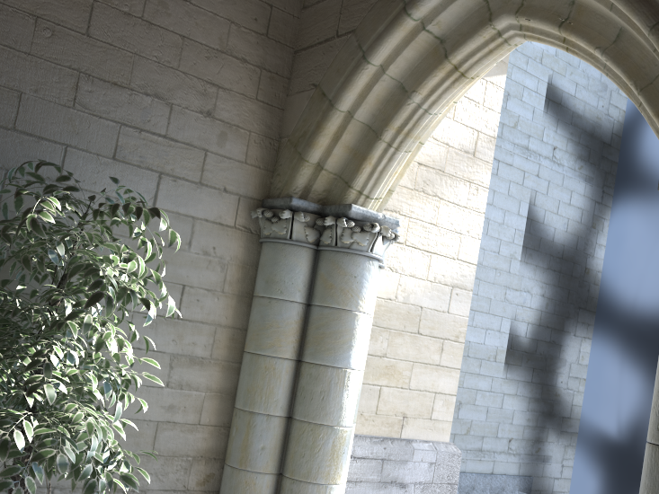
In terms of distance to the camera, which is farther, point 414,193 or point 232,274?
point 414,193

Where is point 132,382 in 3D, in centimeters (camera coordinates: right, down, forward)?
(-75, 51, 300)

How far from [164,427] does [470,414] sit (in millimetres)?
4345

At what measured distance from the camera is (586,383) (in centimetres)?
894

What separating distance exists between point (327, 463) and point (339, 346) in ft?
1.52

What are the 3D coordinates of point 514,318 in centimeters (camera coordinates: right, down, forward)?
(107, 41, 458)

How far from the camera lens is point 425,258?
3.92 metres

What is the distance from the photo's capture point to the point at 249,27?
10.9 ft

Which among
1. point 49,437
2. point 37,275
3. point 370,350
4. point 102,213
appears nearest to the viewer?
point 49,437

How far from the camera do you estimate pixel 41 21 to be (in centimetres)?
282

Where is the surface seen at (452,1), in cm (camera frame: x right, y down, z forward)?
(42, -84, 282)

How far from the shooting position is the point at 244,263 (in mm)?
3299

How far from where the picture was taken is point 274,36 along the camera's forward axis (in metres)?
3.40

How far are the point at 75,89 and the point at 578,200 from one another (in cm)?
276

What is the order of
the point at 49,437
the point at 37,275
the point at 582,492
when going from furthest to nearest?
1. the point at 582,492
2. the point at 37,275
3. the point at 49,437

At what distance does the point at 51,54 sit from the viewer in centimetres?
284

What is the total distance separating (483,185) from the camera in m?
4.17

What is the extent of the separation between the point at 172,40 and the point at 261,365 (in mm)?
1299

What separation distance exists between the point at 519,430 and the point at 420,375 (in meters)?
0.86

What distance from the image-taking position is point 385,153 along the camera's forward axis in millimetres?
3142

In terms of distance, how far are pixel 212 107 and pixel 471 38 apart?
1047 millimetres

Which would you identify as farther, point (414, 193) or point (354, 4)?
point (414, 193)

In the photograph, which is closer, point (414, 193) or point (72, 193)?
point (72, 193)
